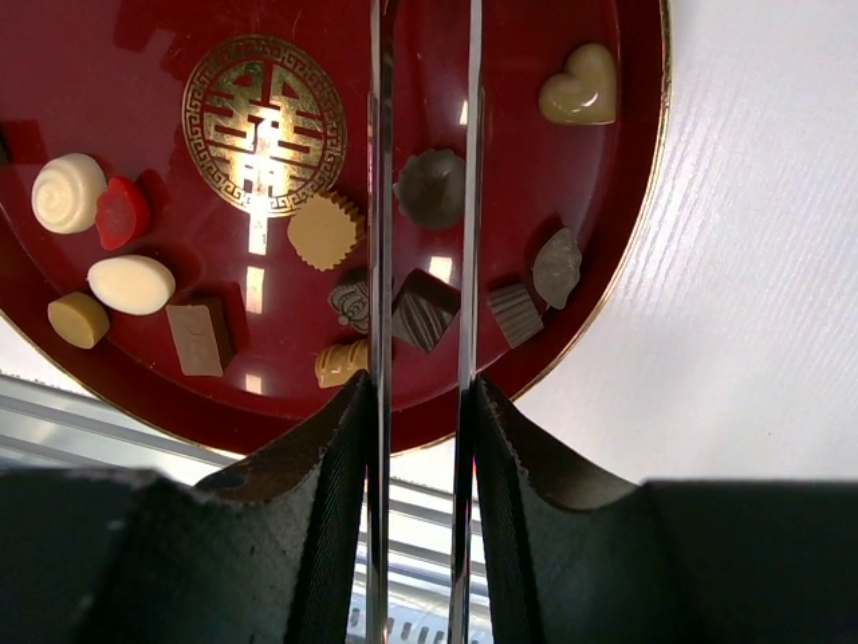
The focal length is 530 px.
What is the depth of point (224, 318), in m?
0.247
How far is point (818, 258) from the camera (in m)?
0.206
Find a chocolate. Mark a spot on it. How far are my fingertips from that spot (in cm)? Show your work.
Where the fingertips would meet: at (421, 384), depth ≈ 14.9 cm
Chocolate: at (197, 322), depth ≈ 23.5 cm
Forward = object depth - fingertip depth = 23.5 - 14.9 = 8.6 cm
Right of the fingertips ≈ -10.2 cm
Down from the fingertips ≈ -1.7 cm
Total distance = √(forward² + right² + down²) = √(8.6² + (-10.2)² + (-1.7)²) = 13.4 cm
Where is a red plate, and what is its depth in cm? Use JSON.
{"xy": [97, 73], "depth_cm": 21.2}
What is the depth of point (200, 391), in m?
0.269
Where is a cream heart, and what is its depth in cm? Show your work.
Pixel: (579, 97)
Opposite edges: (544, 84), (616, 84)
Span in pixels = 616 - 544 = 72 px
Physical span ≈ 2.4 cm
Distance = focal length · physical span / span in pixels = 530 · 2.4 / 72 = 17.7 cm
